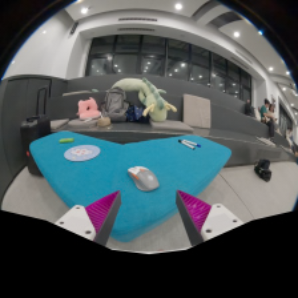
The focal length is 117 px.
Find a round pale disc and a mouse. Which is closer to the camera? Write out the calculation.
Round pale disc: at (81, 153), depth ≈ 51.0 cm
Mouse: at (143, 177), depth ≈ 34.0 cm
Comparison: 34.0 < 51.0
Closer: mouse
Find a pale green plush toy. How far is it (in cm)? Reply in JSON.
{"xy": [141, 97], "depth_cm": 139.0}
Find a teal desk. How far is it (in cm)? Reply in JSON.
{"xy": [80, 180], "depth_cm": 33.3}
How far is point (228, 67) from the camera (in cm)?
255.5
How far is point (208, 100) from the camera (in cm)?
150.8
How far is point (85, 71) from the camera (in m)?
2.222
